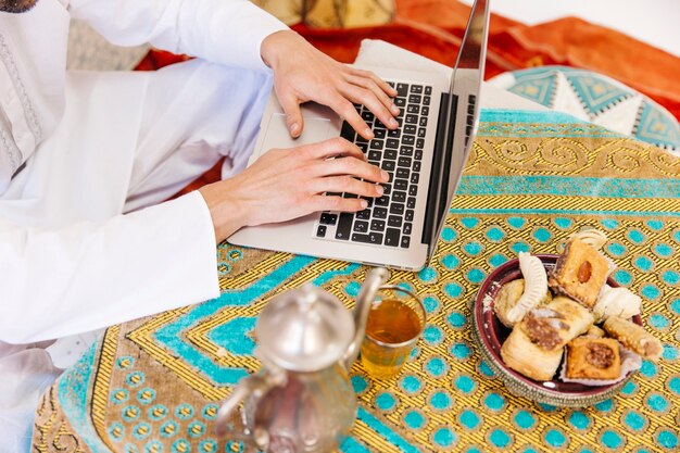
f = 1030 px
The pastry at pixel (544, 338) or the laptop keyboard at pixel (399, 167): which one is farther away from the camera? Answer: The laptop keyboard
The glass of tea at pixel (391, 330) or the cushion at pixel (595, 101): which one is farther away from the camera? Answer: The cushion
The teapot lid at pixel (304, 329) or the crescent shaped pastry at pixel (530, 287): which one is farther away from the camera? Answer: The crescent shaped pastry
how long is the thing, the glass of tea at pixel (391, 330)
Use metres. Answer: 0.100 m
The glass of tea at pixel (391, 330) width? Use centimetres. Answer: 5.6 cm
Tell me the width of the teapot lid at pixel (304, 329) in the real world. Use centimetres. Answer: 8.5 cm
